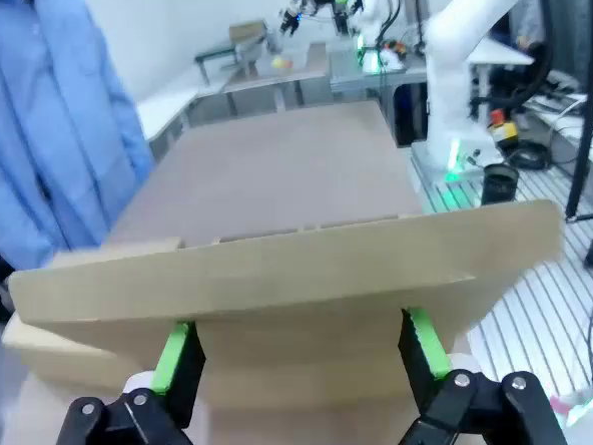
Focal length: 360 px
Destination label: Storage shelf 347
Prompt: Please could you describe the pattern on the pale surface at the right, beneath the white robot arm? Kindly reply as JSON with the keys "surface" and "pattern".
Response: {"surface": "pale surface at the right", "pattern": "parallel lines"}

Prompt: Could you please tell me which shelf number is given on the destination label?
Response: The destination label gives shelf number 347.

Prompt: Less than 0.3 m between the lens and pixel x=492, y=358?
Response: No

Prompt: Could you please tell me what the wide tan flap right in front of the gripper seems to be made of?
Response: It looks like cardboard.

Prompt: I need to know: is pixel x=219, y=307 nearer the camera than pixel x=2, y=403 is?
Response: Yes

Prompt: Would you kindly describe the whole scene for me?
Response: A gripper with two fingers is positioned at a tan cardboard box with a wide flap across the view. Behind it are a long table and a white robot arm in what looks like a lab or workshop. Some blue clothing is visible on the left.

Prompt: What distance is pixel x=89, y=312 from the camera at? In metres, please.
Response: 0.129 m

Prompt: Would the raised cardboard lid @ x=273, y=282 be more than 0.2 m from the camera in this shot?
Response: No

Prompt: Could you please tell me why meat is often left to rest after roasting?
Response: Resting lets the juices settle back through the meat, so it stays moister when it is sliced.

